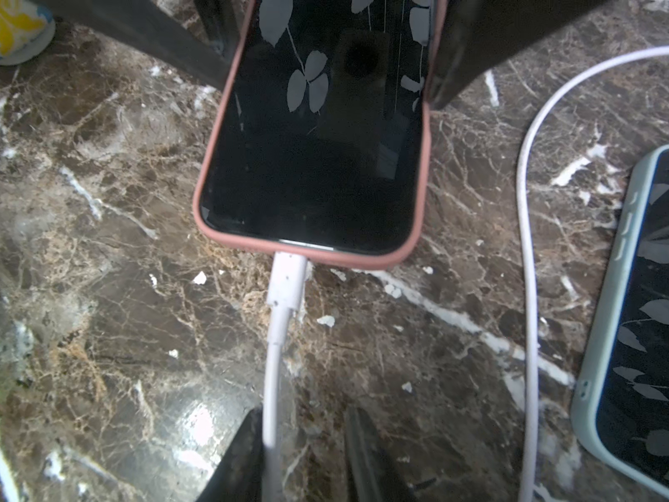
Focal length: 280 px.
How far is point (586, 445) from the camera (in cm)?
11.0
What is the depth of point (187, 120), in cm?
17.5
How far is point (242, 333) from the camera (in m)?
0.136
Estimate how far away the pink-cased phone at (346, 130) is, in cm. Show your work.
Real span ≈ 6.6 cm
Edge pixels: (217, 123), (428, 135)
Span in the image = √((428 - 217)² + (135 - 123)²) = 211 px
Distance from the camera = focal length × real span / span in the image = 280 × 6.6 / 211 = 8.8 cm
